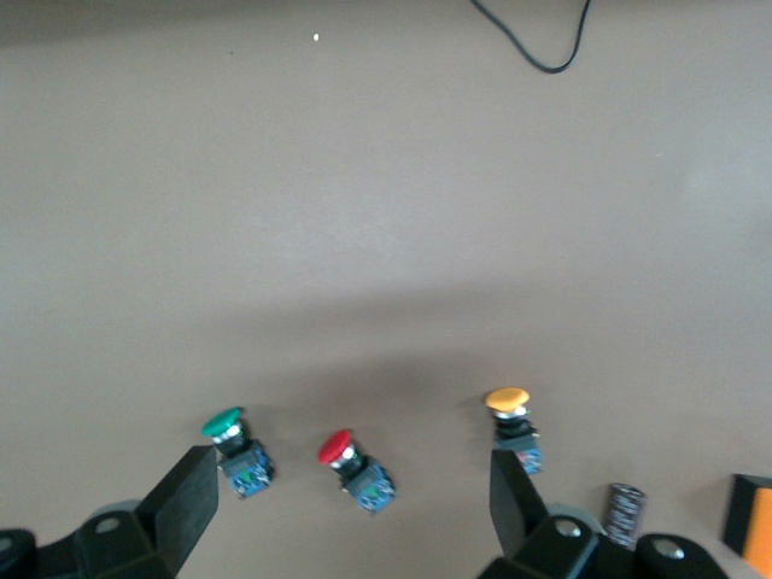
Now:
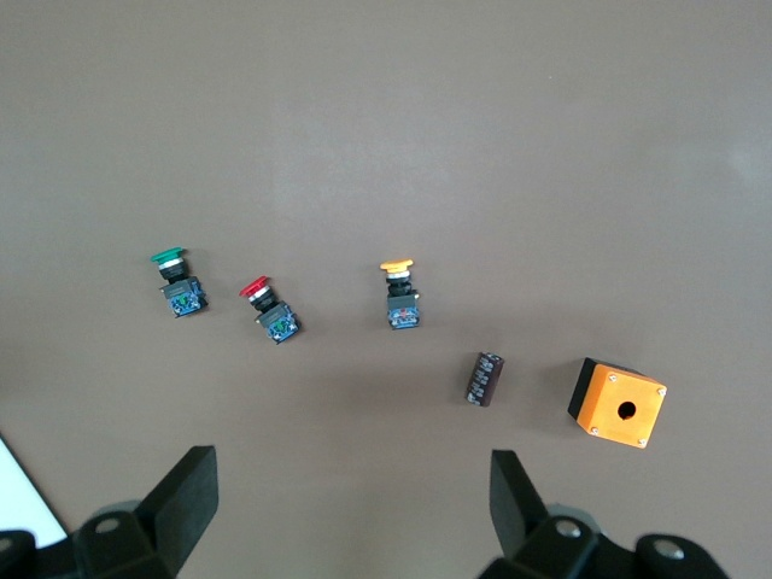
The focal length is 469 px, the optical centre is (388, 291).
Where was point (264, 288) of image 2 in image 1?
[349, 450]
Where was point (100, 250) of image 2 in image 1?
[133, 421]
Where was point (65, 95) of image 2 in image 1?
[75, 238]
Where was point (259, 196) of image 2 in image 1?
[327, 332]
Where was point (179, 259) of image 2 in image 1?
[237, 427]
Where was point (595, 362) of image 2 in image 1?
[752, 482]
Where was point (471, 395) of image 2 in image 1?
hidden
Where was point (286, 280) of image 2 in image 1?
[368, 428]
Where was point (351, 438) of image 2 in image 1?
out of view
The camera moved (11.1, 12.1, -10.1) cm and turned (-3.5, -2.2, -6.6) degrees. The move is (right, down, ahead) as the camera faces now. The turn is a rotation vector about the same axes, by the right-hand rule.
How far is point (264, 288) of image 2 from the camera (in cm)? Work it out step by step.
Same point in image 1: (349, 450)
Lens distortion: small
With the camera's turn undone = (349, 450) rotated by (3.5, 2.2, 6.6) degrees = (352, 414)
Parallax in y = 414 - 288 = 126 px
Pixels from centre = 414 - 291 = 123 px
Depth = (focal length · move down - pixels from centre · move ahead) / parallax = (469 · 12.1 - 123 · (-10.1)) / 126 = (5674.9 - (-1242.3)) / 126 = 6917.2 / 126 = 54.9 cm
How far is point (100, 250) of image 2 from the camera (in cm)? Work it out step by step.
Same point in image 1: (133, 421)
Lens distortion: small
With the camera's turn undone = (133, 421) rotated by (3.5, 2.2, 6.6) degrees = (148, 360)
Parallax in y = 360 - 250 = 110 px
Pixels from centre = 360 - 291 = 69 px
Depth = (focal length · move down - pixels from centre · move ahead) / parallax = (469 · 12.1 - 69 · (-10.1)) / 110 = (5674.9 - (-696.9)) / 110 = 6371.8 / 110 = 57.9 cm
